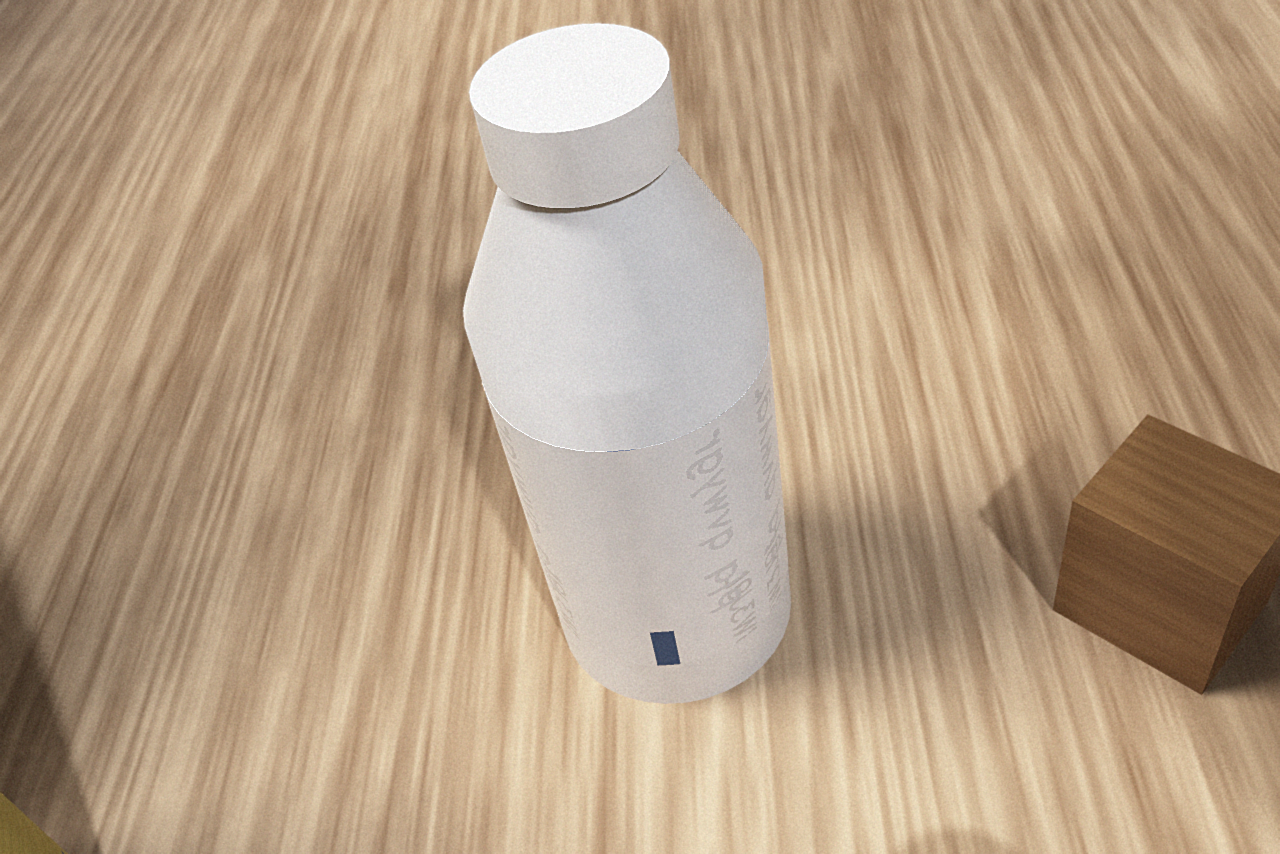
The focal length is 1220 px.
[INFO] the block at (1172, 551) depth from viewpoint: 22 cm
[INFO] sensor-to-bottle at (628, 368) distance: 19 cm
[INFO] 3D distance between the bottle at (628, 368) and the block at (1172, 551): 11 cm
